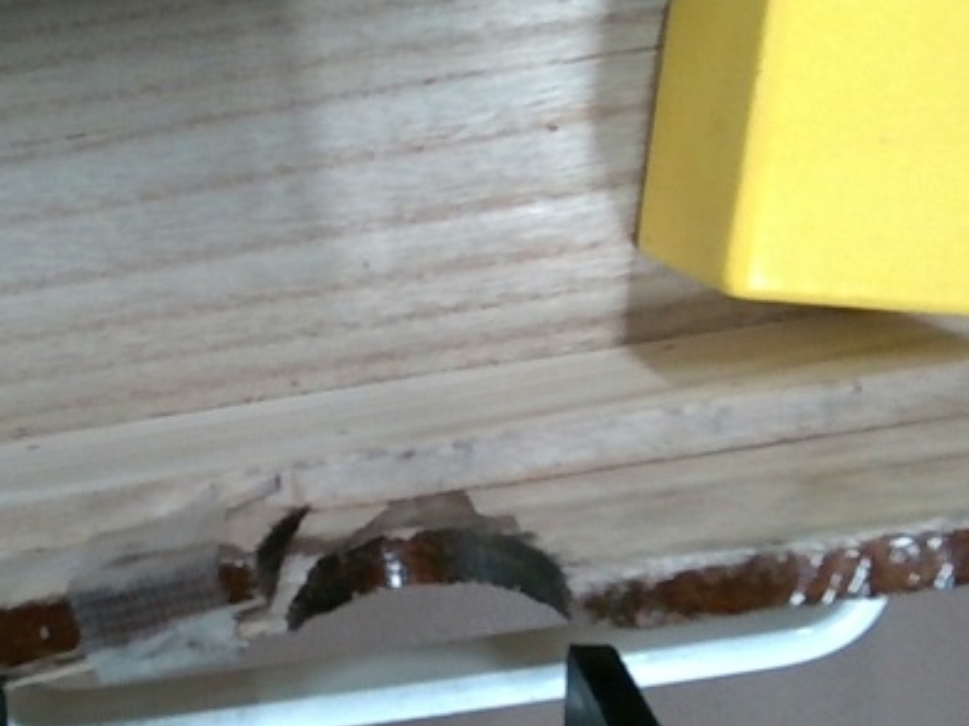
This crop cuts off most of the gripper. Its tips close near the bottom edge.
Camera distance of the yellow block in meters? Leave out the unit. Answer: 0.130
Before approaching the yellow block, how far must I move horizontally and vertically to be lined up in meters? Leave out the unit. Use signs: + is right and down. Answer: [0.084, -0.095]
